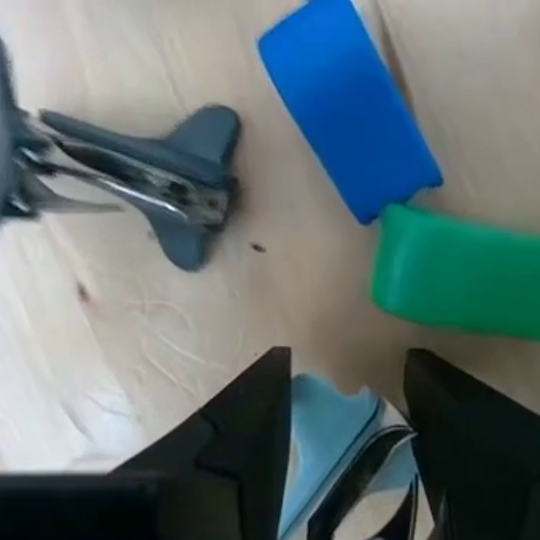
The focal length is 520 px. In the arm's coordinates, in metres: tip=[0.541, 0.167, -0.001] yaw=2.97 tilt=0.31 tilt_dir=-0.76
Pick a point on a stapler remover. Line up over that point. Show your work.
Stapler remover: at (340, 461)
Going straight down, the gripper lands at: (361, 367)
Offset right in the picture ~ -0.002 m
Offset up in the picture ~ -0.017 m
Picture right, in the arm's axes = (cos(yaw), sin(yaw)) = (cos(2.97), sin(2.97)) = (-0.985, 0.171)
Picture up, in the arm's axes = (-sin(yaw), cos(yaw)) = (-0.171, -0.985)
Move = offset right * picture right + offset up * picture up = -0.002 * (-0.985, 0.171) + (-0.017) * (-0.171, -0.985) = (0.005, 0.016) m
New position = tip + move = (0.541, 0.167) + (0.005, 0.016) = (0.546, 0.183) m
Distance to move = sqrt(0.005**2 + 0.016**2) = 0.017 m
Lined up to begin with (within 0.02 m)? 0.017 < 0.02, so yes
